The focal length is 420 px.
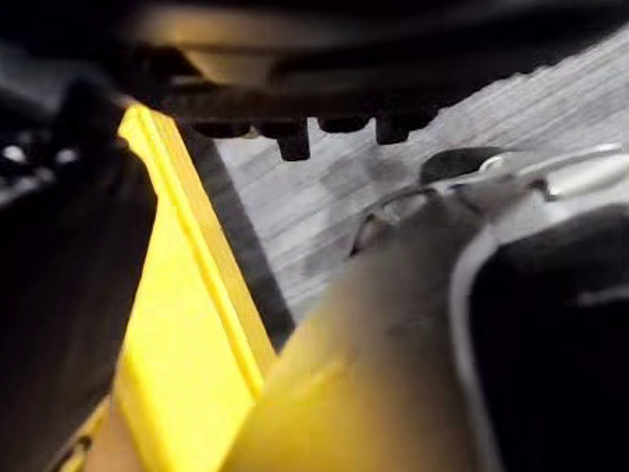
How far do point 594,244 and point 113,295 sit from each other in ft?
0.290

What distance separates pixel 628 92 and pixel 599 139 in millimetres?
64

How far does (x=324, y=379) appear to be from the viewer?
0.068 m

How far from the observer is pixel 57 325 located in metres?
0.051

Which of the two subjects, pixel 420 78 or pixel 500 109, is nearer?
pixel 420 78

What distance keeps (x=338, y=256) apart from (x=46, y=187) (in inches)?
23.95

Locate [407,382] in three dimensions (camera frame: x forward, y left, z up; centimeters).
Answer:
(6.4, -1.3, -2.1)

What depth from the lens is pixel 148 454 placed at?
0.514 meters

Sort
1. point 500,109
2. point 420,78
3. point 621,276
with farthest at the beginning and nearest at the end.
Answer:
point 500,109, point 621,276, point 420,78

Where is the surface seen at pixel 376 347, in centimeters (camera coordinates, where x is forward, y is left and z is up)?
(7.1, -1.0, -1.8)

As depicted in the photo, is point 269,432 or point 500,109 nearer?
point 269,432

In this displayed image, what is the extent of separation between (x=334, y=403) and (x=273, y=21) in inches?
2.04

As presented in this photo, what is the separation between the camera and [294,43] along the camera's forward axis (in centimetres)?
4.6

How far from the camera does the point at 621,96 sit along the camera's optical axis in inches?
21.75

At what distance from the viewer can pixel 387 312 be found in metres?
0.077

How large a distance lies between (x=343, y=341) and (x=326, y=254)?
0.577 metres

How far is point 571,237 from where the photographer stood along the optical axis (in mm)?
90

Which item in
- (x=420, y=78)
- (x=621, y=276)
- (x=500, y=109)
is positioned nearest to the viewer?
(x=420, y=78)

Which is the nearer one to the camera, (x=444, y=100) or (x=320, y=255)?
(x=444, y=100)

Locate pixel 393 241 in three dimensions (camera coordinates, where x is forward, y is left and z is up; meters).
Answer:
(0.100, -0.018, -0.001)

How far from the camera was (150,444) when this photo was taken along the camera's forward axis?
0.515 meters

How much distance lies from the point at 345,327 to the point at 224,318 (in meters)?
0.444

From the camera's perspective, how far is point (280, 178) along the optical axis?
64.9cm
